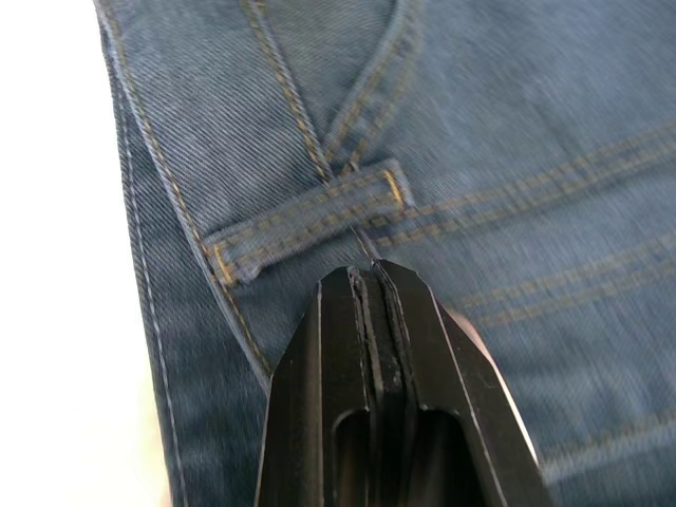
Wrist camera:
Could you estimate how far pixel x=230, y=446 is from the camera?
85 millimetres
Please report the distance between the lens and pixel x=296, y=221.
96 millimetres
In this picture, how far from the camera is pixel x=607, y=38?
129 millimetres
